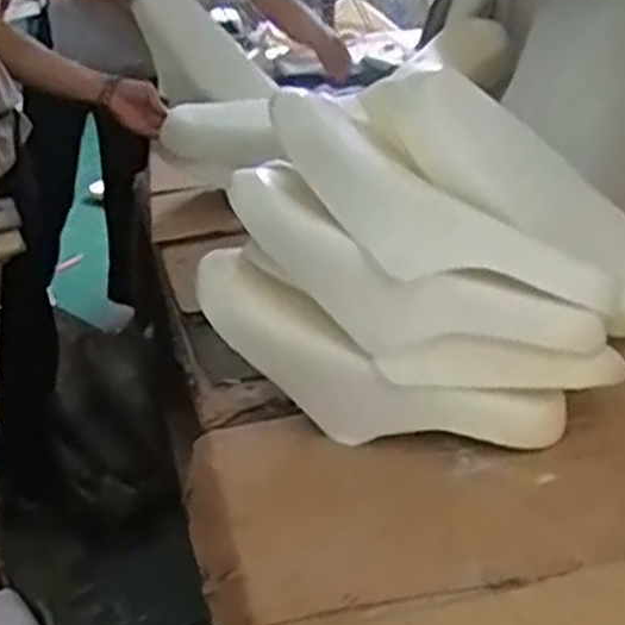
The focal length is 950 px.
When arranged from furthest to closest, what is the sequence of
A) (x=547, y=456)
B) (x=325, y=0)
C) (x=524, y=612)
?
(x=325, y=0) > (x=547, y=456) > (x=524, y=612)

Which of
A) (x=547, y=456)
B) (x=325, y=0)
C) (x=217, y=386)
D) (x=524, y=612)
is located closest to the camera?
(x=524, y=612)

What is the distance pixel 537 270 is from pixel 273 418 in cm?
36.2

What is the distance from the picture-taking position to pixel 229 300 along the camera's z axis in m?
1.169

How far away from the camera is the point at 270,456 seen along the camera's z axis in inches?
44.26

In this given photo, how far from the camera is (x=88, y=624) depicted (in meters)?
1.775

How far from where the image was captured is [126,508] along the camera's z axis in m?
1.970

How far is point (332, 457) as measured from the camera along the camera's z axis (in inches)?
44.15

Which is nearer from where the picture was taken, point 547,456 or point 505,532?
point 505,532

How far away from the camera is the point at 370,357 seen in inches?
45.18

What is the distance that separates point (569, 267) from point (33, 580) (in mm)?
1371

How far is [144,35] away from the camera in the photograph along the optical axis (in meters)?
2.324

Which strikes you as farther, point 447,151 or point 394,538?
point 447,151

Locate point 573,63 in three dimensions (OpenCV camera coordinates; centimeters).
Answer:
(46.4, -44.2, 183.7)

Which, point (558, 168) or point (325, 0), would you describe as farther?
point (325, 0)

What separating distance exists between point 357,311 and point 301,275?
0.080 m

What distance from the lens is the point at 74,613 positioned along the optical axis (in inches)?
70.62

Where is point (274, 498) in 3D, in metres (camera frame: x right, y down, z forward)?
(-0.042, 0.208, 1.050)

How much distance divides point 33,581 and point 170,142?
3.188 ft

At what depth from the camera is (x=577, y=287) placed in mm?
1119

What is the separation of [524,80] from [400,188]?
88.8 centimetres

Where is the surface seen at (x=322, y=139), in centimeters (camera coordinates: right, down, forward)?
(0.9, -20.7, 118.9)

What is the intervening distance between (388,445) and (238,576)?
0.883 feet
